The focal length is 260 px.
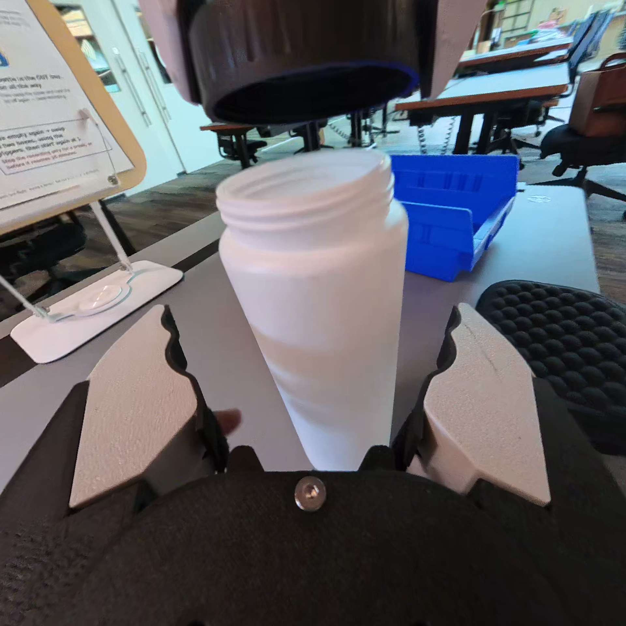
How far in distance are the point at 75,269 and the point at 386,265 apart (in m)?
3.057

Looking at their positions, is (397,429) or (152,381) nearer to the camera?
(152,381)

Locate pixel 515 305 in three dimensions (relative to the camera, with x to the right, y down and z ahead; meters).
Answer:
(0.213, -0.008, 0.277)

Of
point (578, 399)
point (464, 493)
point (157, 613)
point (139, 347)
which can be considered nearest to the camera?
point (157, 613)

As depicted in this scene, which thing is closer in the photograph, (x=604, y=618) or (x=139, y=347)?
(x=604, y=618)

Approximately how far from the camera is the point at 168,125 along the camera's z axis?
4.161 meters

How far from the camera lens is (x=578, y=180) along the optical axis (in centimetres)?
165.7

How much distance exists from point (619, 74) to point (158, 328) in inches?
87.35

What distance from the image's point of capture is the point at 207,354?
313mm

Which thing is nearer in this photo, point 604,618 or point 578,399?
point 604,618

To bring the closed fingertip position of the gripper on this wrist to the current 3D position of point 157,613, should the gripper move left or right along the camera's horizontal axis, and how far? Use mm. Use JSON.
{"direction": "left", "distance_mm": 21}

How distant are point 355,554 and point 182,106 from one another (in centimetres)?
580.6

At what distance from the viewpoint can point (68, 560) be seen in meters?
0.045

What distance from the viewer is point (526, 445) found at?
0.061 m

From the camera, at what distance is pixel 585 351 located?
0.223m

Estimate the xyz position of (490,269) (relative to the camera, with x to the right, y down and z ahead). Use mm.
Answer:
(241, -59, 357)

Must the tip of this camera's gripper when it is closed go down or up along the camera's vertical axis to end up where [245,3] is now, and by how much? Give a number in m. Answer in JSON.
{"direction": "up", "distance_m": 0.054}

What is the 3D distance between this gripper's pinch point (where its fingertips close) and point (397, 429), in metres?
0.146

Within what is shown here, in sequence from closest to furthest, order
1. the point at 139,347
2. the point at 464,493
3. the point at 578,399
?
the point at 464,493 → the point at 139,347 → the point at 578,399

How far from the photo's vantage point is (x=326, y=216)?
0.072 m

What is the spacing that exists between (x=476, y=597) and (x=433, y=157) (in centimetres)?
54.1

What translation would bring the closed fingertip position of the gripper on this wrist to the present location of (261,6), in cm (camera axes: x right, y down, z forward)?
(-1.0, -5.3, -9.0)

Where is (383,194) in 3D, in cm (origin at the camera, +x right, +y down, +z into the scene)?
(2.1, -3.6, 8.0)

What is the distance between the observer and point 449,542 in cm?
4.3

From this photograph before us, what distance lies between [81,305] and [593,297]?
2.194 feet

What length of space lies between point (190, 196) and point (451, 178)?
383.9 centimetres

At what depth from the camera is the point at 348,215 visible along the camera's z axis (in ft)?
0.242
